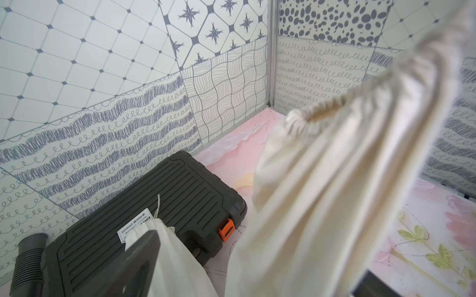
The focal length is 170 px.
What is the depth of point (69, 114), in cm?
36.0
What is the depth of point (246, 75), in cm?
65.4
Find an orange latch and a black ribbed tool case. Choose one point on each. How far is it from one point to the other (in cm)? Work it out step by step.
Orange latch: pixel (227, 231), depth ≈ 35.9 cm
Black ribbed tool case: pixel (202, 206), depth ≈ 37.7 cm
Offset in the image plane ≈ 7.2 cm
Depth offset = 37.7 - 35.9 = 1.8 cm
Straight-line distance = √(offset in the image plane² + depth offset²) = √(7.2² + 1.8²) = 7.4 cm
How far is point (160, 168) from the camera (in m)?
0.471
